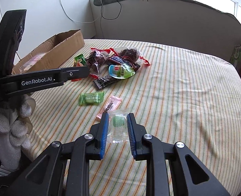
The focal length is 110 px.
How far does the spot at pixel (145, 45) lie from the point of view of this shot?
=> 29.8 centimetres
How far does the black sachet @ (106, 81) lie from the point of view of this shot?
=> 20.5 centimetres
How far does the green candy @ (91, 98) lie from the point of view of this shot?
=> 18.4 centimetres
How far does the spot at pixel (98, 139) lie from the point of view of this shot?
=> 7.8 centimetres
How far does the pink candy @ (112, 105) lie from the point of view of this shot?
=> 17.3 centimetres
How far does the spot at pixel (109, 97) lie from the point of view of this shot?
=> 19.0 centimetres
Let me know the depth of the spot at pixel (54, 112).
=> 17.7 centimetres
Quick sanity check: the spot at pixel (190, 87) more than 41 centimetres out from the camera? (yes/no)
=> no
